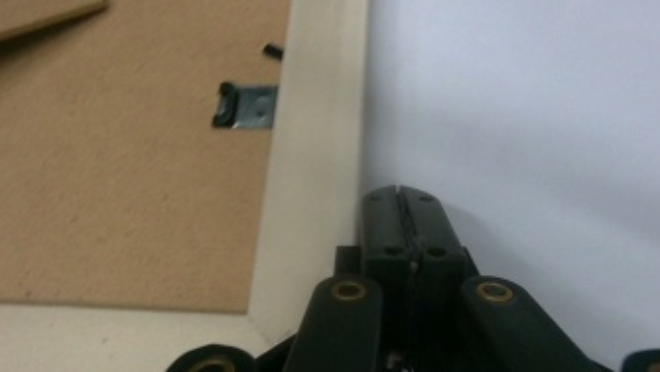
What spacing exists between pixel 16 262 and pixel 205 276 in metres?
0.06

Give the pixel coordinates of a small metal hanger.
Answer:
[245,103]

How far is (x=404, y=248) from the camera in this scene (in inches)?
3.07

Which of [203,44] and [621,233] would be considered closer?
[621,233]

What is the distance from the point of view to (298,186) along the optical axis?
117 millimetres

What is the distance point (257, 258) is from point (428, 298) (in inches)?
2.03

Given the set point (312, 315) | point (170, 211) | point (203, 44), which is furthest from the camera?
point (203, 44)

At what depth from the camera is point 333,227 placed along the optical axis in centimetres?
10.5

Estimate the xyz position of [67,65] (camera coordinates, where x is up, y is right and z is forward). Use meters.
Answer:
(0.044, -0.095, 0.163)

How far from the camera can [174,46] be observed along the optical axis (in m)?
0.17

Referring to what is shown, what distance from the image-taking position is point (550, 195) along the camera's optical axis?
0.377 feet

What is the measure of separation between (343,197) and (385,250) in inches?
1.25

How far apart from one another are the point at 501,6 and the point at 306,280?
11.3 centimetres

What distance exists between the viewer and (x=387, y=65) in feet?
0.45

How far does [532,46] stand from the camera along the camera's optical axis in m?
0.14

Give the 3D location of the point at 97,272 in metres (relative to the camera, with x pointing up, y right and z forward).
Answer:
(-0.024, -0.063, 0.118)

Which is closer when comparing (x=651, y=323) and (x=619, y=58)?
(x=651, y=323)

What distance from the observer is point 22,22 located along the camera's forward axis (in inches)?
6.18
